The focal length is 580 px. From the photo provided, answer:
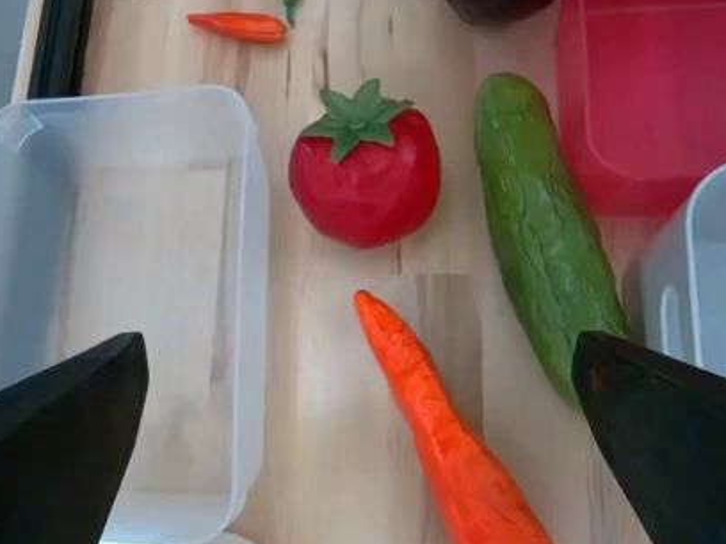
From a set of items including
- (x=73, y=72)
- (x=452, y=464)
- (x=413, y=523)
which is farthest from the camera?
(x=73, y=72)

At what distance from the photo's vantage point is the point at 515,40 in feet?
1.02

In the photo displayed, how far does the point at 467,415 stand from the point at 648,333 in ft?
0.28

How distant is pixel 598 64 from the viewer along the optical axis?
0.30 m

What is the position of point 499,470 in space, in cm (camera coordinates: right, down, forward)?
(5.4, 8.0, 23.9)

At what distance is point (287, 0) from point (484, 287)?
0.19 metres

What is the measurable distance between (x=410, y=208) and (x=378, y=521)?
14.1 cm

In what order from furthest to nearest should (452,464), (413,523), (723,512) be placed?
(413,523) > (452,464) > (723,512)

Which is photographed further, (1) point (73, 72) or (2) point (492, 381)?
(1) point (73, 72)

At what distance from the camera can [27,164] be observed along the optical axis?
0.889 feet

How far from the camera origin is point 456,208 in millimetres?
293

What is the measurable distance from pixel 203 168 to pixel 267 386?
0.12 metres

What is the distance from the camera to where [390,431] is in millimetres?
272

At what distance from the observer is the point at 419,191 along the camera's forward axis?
245 mm

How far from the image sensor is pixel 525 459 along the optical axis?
26.5 centimetres

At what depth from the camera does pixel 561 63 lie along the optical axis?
286 mm

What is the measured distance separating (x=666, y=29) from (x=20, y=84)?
35.3cm

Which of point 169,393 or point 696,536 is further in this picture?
point 169,393

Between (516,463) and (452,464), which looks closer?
(452,464)

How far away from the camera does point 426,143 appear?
0.24m

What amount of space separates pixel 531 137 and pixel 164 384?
0.686ft

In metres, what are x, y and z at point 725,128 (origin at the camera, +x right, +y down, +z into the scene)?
(0.173, -0.069, 0.291)

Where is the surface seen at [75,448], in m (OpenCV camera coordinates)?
(-0.041, 0.025, 0.078)
